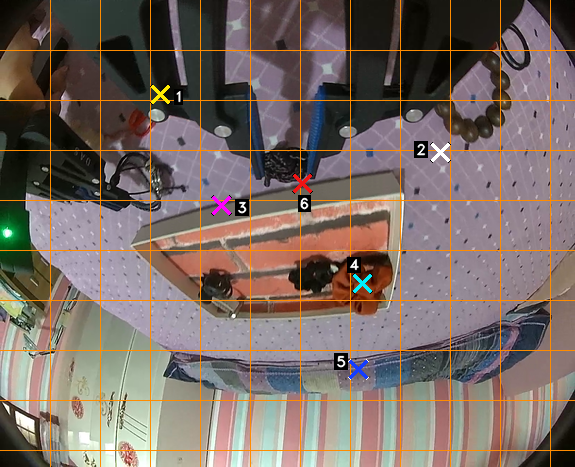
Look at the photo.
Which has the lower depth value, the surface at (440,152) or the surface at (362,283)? The surface at (440,152) is closer.
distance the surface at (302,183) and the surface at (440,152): It's about 139 mm.
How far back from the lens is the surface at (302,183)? That's 206 mm.
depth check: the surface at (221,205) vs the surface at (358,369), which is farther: The surface at (358,369) is further.
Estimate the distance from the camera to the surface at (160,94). The camera is 50 mm from the surface at (160,94).
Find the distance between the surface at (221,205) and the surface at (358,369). ~912 mm
